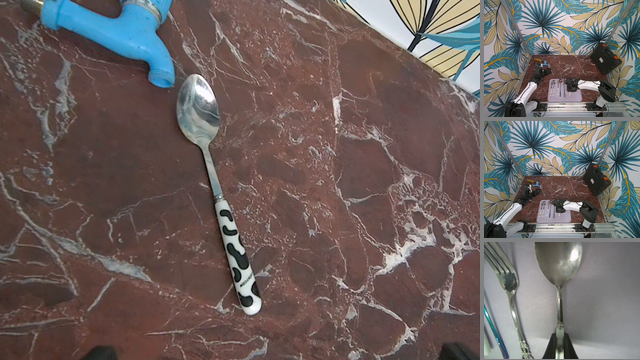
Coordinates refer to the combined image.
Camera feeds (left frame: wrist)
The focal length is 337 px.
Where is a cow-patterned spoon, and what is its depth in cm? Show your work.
Pixel: (213, 190)
Edges: (189, 75), (240, 305)
Size in pixels = √((240 - 189)² + (305 - 75)²) = 236 px
Physical size ≈ 17.2 cm
Depth = focal length · physical size / size in pixels = 337 · 17.2 / 236 = 24.6 cm
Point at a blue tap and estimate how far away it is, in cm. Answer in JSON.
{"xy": [120, 18], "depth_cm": 25.9}
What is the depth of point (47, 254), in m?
0.205
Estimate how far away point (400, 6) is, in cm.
49.0
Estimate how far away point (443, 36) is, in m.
0.524
